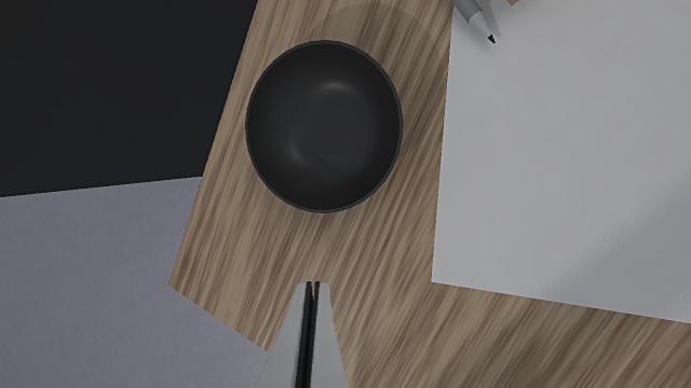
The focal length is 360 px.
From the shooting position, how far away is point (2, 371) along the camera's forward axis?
1.94 metres

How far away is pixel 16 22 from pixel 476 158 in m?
0.56

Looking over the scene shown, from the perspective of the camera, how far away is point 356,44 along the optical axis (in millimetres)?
341

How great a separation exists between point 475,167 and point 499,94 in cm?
6.5

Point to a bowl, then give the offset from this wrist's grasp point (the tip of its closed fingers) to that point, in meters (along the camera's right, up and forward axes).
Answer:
(324,126), offset (-0.013, 0.093, 0.261)

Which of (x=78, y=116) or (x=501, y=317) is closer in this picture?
(x=501, y=317)

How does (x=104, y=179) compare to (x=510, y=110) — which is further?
(x=104, y=179)

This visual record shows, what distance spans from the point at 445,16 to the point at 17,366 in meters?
2.63

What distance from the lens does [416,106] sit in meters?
0.33

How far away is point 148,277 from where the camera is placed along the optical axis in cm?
151.0

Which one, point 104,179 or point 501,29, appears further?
point 104,179

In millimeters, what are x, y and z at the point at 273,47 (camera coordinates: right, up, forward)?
(-74, 151, 370)

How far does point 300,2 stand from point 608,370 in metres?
0.43

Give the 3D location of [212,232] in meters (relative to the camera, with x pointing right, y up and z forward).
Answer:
(-0.157, -0.045, 0.423)

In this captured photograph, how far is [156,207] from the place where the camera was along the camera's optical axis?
4.758 feet

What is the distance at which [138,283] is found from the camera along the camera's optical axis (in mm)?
1533

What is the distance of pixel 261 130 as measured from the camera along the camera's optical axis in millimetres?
350

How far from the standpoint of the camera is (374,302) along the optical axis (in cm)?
36.7
